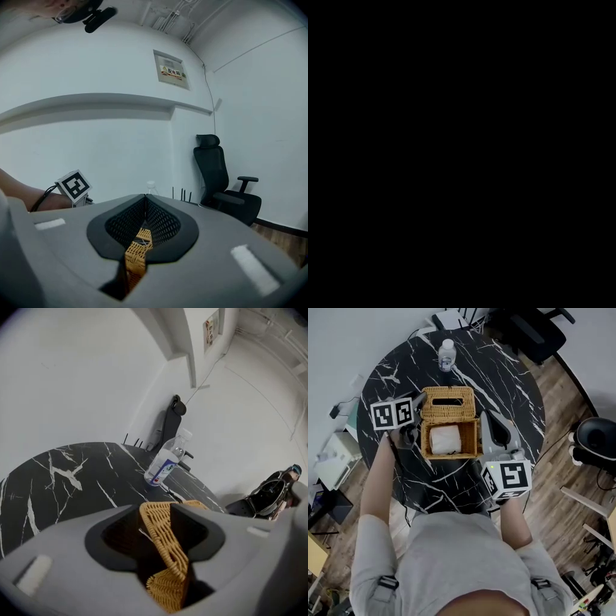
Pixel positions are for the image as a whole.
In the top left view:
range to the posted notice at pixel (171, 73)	0.835 m
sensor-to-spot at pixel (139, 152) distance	0.820 m
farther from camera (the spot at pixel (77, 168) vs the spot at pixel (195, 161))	the spot at pixel (195, 161)
